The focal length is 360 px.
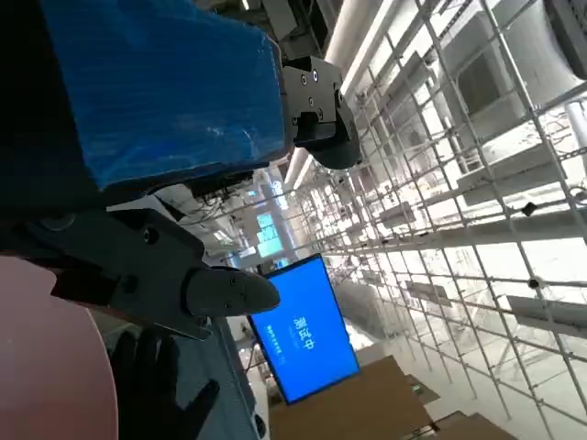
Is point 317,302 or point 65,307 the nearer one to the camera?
point 65,307

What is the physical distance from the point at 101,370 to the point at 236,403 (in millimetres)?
856

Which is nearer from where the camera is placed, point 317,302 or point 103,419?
point 103,419

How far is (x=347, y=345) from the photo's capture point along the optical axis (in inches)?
63.11

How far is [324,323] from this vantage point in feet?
5.157

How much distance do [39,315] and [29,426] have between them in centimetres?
9.2

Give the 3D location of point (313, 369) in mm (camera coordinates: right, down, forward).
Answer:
(91, 645, 1568)

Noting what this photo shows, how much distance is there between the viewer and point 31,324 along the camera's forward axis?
0.300m

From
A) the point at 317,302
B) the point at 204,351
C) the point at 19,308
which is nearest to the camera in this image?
the point at 19,308

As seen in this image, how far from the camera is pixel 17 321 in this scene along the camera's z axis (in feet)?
0.955

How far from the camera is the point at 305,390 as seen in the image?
1562 mm

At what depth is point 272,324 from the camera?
1515mm

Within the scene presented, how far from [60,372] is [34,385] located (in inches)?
0.80

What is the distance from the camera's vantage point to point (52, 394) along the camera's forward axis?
31.5 cm

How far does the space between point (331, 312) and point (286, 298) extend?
0.705 ft

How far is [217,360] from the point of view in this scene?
108.2 centimetres

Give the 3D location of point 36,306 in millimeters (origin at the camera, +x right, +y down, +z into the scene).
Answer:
(-213, 70, 296)

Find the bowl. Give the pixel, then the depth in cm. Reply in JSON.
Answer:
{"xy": [45, 366], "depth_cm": 31.4}
